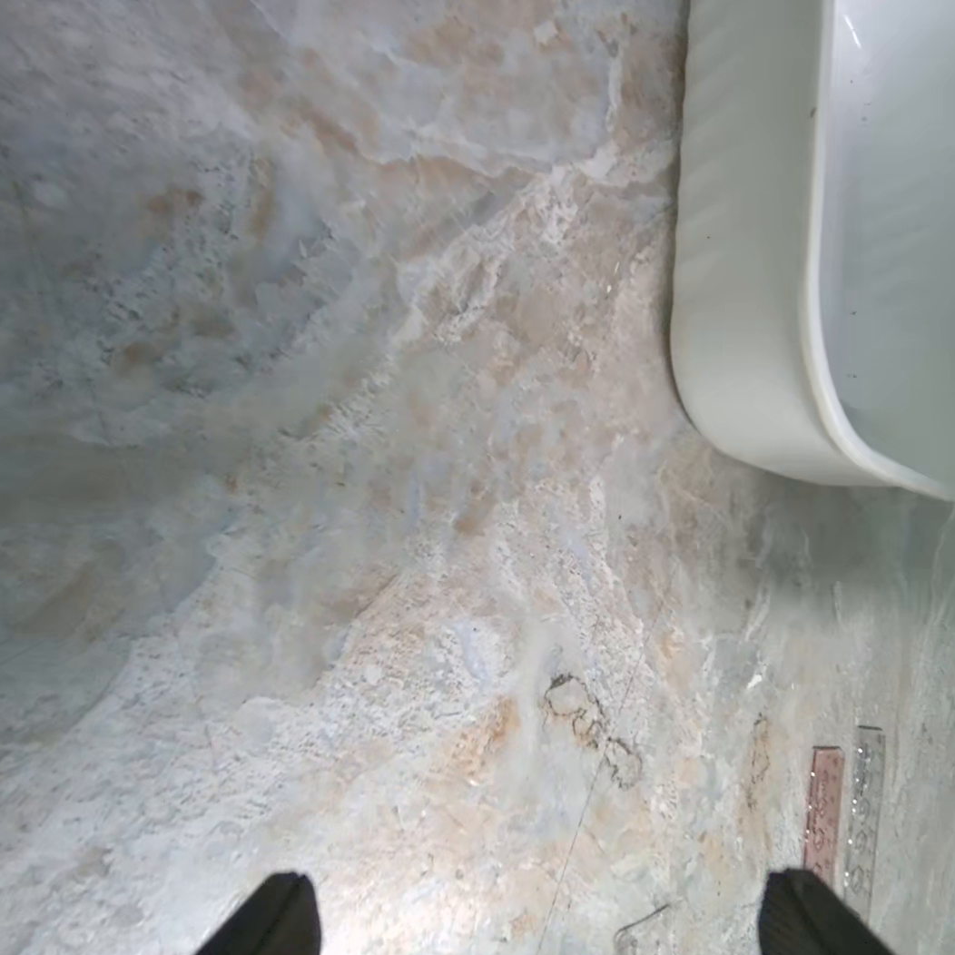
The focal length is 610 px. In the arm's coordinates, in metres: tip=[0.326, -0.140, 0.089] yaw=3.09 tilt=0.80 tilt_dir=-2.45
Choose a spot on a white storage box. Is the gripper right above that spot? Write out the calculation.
White storage box: at (839, 266)
Spot straight below the gripper: (349, 769)
Error right in the picture: about 0.252 m
Error up in the picture: about 0.198 m
Picture right, in the arm's axes = (cos(yaw), sin(yaw)) = (cos(3.09), sin(3.09)) = (-0.999, 0.052)
Picture up, in the arm's axes = (-sin(yaw), cos(yaw)) = (-0.052, -0.999)
Move = error right * picture right + error up * picture up = 0.252 * (-0.999, 0.052) + 0.198 * (-0.052, -0.999) = (-0.262, -0.185) m
Target = tip + move = (0.326, -0.140) + (-0.262, -0.185) = (0.064, -0.325) m
Distance to move = sqrt((-0.262)^2 + (-0.185)^2) = 0.321 m
Lined up (within 0.02 m)? 0.321 >= 0.02, so no
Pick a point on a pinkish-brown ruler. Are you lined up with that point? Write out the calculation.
Pinkish-brown ruler: at (827, 758)
Spot straight below the gripper: (349, 769)
Error right in the picture: about 0.249 m
Error up in the picture: about -0.039 m
Picture right, in the arm's axes = (cos(yaw), sin(yaw)) = (cos(3.09), sin(3.09)) = (-0.999, 0.052)
Picture up, in the arm's axes = (-sin(yaw), cos(yaw)) = (-0.052, -0.999)
Move = error right * picture right + error up * picture up = 0.249 * (-0.999, 0.052) + (-0.039) * (-0.052, -0.999) = (-0.247, 0.052) m
Target = tip + move = (0.326, -0.140) + (-0.247, 0.052) = (0.079, -0.088) m
Distance to move = sqrt((-0.247)^2 + 0.052^2) = 0.252 m
Lined up (within 0.02 m)? 0.252 >= 0.02, so no
